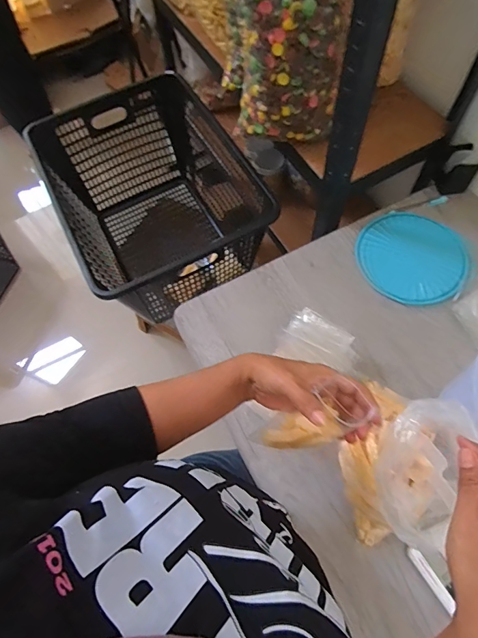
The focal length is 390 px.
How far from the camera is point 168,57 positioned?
52.95 inches

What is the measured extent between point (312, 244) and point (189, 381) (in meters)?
0.488

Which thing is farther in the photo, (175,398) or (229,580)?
(175,398)

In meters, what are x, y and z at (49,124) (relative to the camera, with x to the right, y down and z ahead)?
(-0.480, -0.492, 0.987)

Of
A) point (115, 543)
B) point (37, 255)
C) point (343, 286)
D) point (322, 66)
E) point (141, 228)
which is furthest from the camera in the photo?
point (37, 255)

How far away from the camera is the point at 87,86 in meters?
2.190

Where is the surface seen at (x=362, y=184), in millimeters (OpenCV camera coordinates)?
(256, -279, 805)

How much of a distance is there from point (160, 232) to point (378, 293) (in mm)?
718

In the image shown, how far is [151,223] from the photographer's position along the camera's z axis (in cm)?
122.2

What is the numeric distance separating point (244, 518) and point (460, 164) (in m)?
0.808

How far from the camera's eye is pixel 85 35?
6.955 ft

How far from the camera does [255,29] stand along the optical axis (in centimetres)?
61.5

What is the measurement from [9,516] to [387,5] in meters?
0.627

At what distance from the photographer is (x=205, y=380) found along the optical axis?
433mm

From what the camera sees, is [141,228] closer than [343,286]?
No

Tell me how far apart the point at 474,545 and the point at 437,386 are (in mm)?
388

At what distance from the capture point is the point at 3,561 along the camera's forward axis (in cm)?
18.2

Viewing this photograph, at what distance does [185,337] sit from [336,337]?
280 millimetres

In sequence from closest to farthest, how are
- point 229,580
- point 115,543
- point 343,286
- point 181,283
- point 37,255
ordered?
1. point 115,543
2. point 229,580
3. point 343,286
4. point 181,283
5. point 37,255

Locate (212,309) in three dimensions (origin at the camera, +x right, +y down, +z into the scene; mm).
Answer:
(-51, -19, 763)

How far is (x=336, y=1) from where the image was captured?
1.859 feet

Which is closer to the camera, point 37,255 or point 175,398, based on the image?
point 175,398

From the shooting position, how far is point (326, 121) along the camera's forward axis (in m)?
0.745
